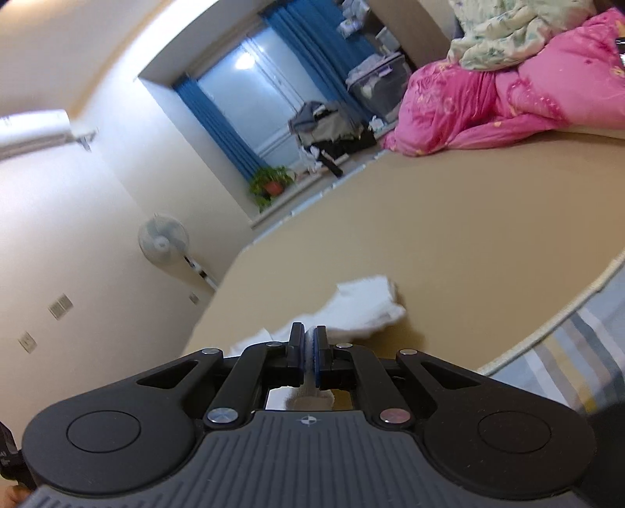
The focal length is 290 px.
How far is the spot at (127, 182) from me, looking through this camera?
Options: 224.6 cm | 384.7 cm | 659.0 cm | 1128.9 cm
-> 224.6 cm
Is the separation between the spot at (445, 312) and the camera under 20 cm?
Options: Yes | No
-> No
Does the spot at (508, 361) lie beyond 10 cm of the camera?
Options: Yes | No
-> Yes
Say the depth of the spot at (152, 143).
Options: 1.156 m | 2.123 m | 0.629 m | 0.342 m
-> 2.123 m
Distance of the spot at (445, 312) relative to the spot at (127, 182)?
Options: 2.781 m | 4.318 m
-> 2.781 m
